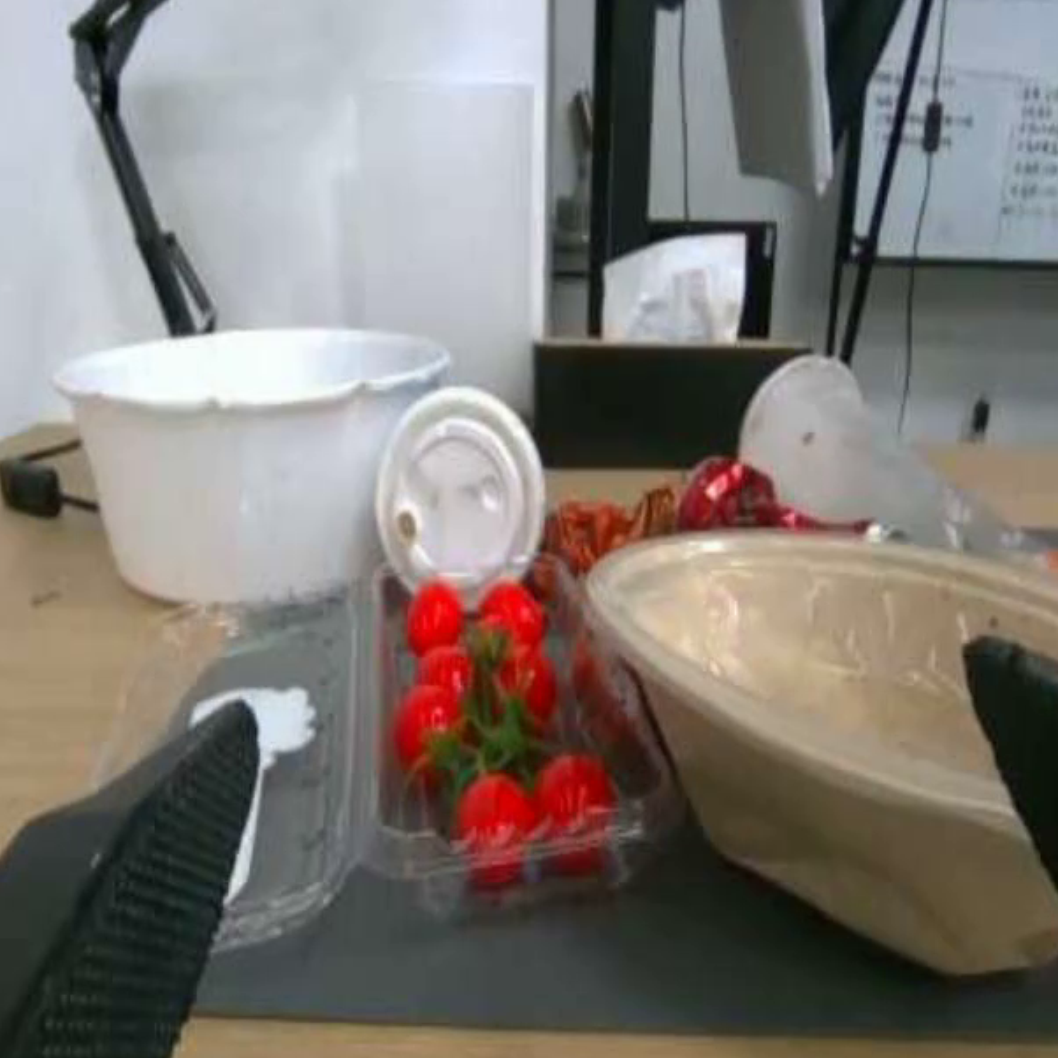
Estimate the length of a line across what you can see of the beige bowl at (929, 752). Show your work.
True span ≈ 12.4 cm
Opposite edges: (843, 924), (1022, 567)
Span in the image = √((1022 − 843)² + (924 − 567)²) = 399 px
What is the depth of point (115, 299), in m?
0.795
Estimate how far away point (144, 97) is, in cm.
74.3
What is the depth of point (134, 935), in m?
0.087
